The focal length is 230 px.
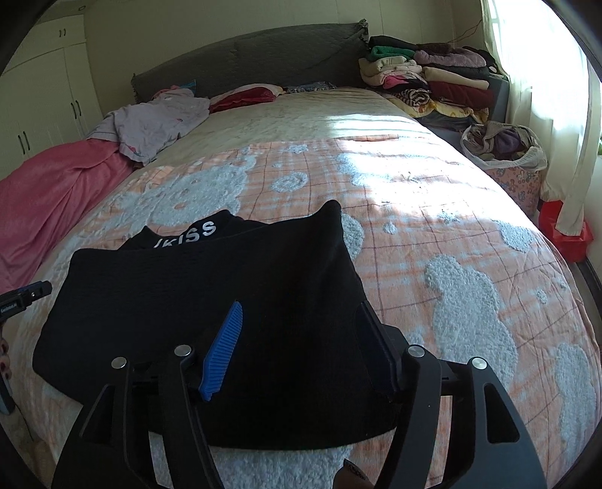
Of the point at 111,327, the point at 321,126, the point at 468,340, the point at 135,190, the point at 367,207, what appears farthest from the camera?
the point at 321,126

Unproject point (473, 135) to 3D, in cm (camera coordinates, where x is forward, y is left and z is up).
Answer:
(97.4, -102.0, 64.9)

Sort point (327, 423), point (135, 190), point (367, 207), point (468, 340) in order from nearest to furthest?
point (327, 423)
point (468, 340)
point (367, 207)
point (135, 190)

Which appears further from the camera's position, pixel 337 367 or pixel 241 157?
pixel 241 157

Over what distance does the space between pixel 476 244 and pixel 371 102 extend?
94.9cm

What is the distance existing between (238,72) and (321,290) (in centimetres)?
202.7

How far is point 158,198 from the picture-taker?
0.42 meters

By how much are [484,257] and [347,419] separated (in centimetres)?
22.9

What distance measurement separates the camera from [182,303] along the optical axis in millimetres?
195

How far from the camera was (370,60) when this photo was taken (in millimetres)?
1241

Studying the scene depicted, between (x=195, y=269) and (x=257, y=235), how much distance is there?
0.08 meters

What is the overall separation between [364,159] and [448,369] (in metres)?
0.42

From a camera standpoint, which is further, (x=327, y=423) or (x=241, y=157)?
(x=241, y=157)

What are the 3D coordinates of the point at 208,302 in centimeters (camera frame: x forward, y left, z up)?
(19.3, 8.4, -5.3)

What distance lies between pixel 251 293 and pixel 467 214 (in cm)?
30.4

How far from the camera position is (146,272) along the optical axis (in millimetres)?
229

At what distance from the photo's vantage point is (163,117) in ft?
2.83

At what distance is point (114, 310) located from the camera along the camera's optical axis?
0.618ft

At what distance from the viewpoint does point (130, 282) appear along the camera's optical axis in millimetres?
218

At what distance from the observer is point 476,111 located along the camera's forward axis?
40.20 inches

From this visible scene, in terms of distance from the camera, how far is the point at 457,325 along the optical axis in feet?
0.52

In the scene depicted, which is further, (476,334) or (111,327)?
(111,327)

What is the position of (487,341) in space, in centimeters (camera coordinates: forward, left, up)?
(14.0, -16.3, -8.4)
